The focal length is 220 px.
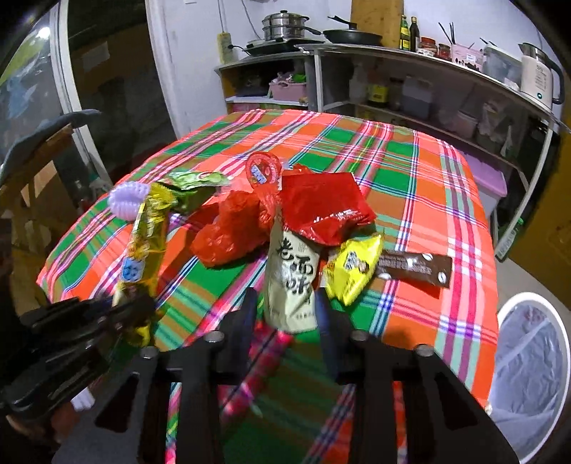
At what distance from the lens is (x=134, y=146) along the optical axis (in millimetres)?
2120

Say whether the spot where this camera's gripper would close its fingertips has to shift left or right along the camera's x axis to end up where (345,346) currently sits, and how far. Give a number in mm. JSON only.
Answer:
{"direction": "right", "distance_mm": 22}

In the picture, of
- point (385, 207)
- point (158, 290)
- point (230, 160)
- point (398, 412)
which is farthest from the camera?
point (230, 160)

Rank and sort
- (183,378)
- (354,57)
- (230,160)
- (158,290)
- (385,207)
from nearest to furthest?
1. (183,378)
2. (158,290)
3. (385,207)
4. (230,160)
5. (354,57)

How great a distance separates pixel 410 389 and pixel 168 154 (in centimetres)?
48.6

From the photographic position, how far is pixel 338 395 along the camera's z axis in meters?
0.10

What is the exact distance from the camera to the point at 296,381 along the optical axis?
11.2cm

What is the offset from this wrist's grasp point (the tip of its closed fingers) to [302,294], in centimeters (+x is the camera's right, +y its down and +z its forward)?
(1.1, -0.2, 0.9)

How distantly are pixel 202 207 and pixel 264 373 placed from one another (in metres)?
0.18

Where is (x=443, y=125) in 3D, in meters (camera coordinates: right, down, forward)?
(0.766, -0.551, 0.739)

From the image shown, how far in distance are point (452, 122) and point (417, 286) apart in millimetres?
1058

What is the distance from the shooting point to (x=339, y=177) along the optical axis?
18.6 cm

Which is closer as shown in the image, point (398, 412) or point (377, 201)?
point (398, 412)

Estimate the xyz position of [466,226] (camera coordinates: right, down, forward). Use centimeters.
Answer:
(19.7, -1.4, 17.7)

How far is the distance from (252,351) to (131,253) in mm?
111

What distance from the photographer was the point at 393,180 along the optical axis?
0.24 metres

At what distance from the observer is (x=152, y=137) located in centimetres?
222.3

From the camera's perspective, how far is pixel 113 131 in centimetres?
181.9

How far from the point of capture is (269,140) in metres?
0.35

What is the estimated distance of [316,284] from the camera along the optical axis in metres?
0.15

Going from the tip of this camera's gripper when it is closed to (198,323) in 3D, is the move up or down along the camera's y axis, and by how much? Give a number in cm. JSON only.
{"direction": "down", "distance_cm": 2.5}

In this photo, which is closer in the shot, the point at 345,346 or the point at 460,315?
the point at 345,346

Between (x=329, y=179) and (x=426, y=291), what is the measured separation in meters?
0.12

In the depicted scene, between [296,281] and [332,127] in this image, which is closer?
[296,281]

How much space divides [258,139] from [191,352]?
366 mm

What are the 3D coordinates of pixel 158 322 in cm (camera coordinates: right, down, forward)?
(-10.0, 6.5, 14.4)

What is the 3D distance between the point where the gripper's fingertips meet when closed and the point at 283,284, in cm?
1.2
